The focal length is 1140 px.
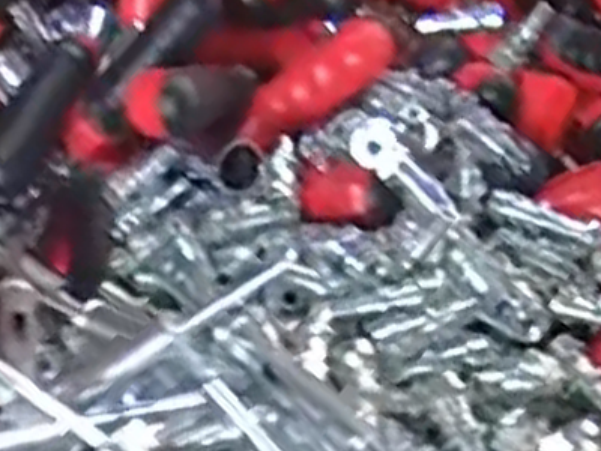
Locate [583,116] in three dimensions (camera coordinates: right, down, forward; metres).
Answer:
(0.171, -0.066, 0.676)

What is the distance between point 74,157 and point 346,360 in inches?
10.81

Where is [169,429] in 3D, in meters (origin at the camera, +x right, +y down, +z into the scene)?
(-0.055, 0.086, 0.489)

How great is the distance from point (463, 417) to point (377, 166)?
0.156 metres

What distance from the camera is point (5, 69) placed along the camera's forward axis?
780 mm

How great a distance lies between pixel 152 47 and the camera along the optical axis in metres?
0.669

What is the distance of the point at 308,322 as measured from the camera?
20.90 inches

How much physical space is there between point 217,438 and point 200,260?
147 mm

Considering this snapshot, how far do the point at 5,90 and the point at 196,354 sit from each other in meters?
0.342

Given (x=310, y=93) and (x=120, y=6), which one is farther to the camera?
(x=120, y=6)

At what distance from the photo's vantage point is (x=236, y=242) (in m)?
0.603

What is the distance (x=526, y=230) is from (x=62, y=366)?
0.793 ft

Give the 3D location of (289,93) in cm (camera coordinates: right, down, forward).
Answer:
(-0.7, -8.0, 69.5)

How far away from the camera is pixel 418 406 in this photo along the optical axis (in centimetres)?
50.2

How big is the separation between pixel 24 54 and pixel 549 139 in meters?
0.359

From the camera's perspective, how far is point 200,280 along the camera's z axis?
59.5cm

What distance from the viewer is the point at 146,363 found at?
503 millimetres

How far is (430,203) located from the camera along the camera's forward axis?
1.846 feet

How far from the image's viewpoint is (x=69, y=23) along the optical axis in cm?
81.1
